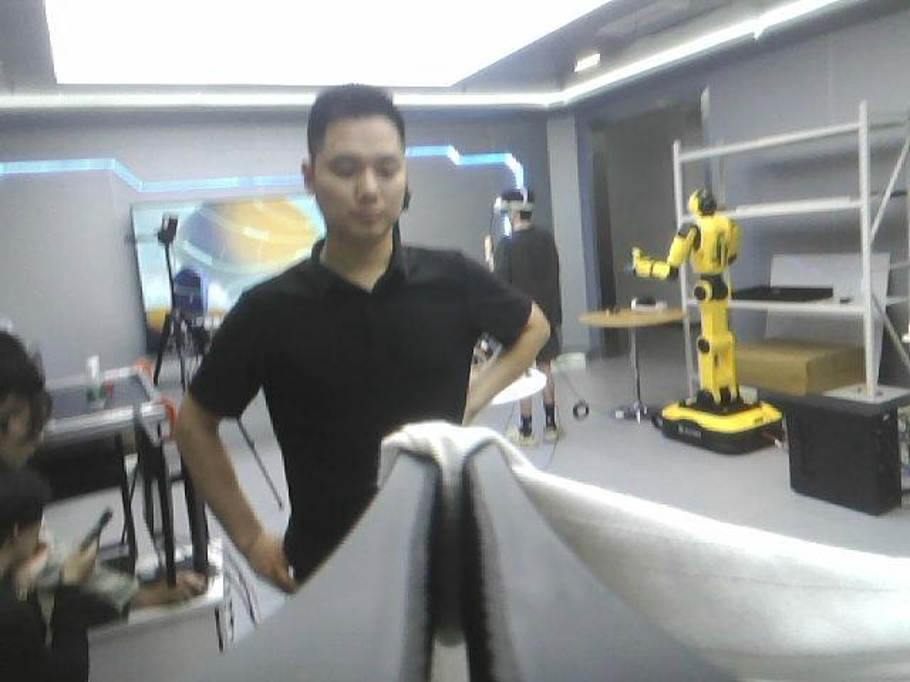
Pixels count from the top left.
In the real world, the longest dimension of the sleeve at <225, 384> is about 191 millimetres.
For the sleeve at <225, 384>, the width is 96 millimetres.
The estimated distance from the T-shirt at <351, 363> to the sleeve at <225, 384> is 218 millimetres.
